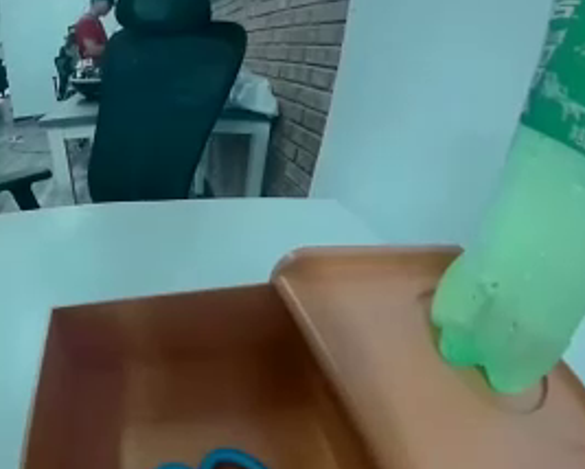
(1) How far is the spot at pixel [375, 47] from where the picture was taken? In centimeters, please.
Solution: 43.5 cm, roughly.
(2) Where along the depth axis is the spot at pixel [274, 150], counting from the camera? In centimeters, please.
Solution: Close to 127.4 cm.
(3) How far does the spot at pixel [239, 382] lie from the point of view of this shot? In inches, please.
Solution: Close to 6.8 in.
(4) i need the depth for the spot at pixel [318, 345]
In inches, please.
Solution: Close to 5.4 in.
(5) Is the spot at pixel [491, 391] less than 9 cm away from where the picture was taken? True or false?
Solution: False.
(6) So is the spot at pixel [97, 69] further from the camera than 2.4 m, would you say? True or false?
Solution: False.
